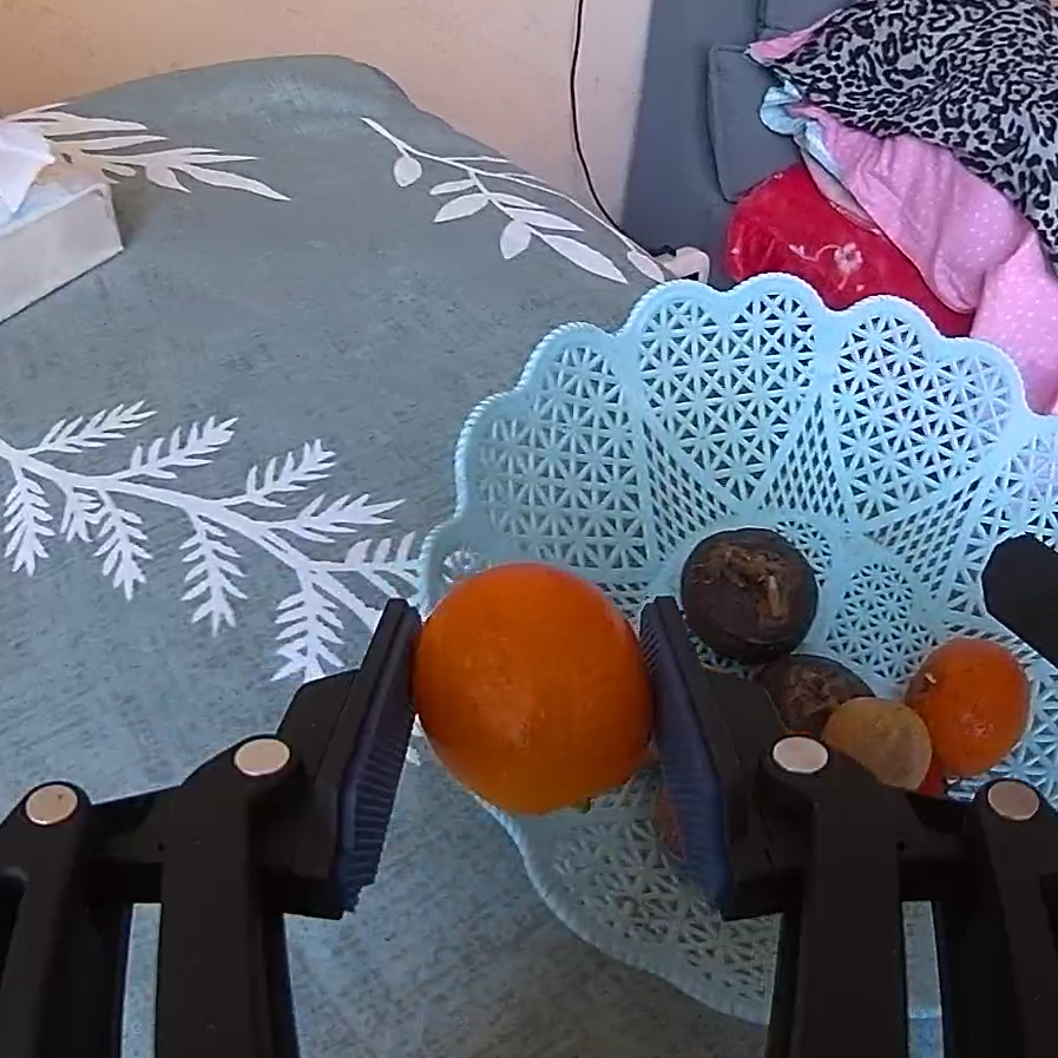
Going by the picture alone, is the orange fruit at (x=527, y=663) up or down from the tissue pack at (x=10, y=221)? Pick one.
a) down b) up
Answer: a)
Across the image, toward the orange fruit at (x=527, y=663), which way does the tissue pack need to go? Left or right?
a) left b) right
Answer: b)
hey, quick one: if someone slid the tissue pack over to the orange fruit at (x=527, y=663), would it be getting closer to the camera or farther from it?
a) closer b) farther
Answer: a)
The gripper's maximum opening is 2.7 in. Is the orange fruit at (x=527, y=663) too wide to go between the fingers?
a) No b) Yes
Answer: a)
